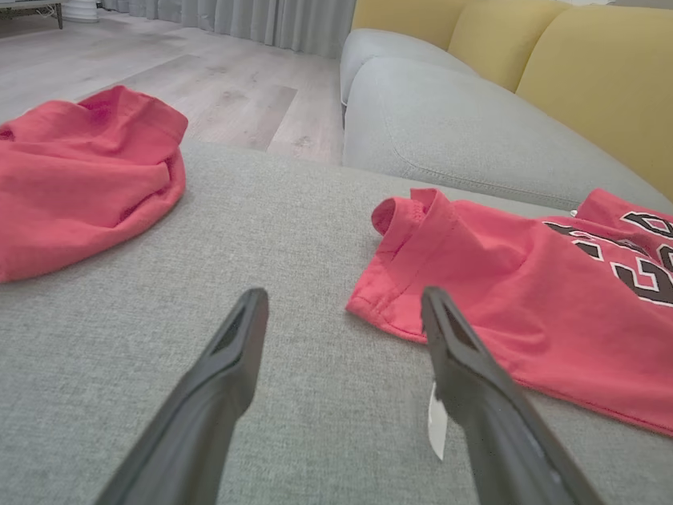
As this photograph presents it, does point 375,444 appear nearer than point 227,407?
No

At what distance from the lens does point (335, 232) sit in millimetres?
271

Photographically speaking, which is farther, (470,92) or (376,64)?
(376,64)

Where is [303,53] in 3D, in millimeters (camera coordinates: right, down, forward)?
(-273, -1641, 3283)

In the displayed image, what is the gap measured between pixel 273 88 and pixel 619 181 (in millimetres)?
1855

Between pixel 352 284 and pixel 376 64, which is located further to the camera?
pixel 376 64

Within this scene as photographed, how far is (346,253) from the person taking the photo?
251mm

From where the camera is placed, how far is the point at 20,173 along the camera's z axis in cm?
18.6

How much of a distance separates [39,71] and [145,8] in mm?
2078

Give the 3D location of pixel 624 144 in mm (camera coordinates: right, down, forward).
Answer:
(663, -249, 885)

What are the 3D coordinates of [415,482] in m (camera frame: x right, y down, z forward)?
(0.030, 0.087, 0.143)

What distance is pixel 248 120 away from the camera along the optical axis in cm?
161.6

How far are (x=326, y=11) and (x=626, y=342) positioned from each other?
11.889 feet

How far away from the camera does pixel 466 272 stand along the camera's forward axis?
0.222m

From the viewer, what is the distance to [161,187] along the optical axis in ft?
0.816

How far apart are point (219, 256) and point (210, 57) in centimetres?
262.7

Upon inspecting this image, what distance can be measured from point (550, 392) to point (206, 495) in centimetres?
17.5

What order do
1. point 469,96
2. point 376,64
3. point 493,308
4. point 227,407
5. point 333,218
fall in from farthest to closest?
point 376,64 > point 469,96 > point 333,218 > point 493,308 > point 227,407

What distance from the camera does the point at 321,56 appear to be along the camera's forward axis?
3343mm

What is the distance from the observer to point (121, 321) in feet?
0.580

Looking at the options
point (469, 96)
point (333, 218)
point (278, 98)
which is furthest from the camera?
point (278, 98)

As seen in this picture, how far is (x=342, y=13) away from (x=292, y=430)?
3671mm

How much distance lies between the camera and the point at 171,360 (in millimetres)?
166
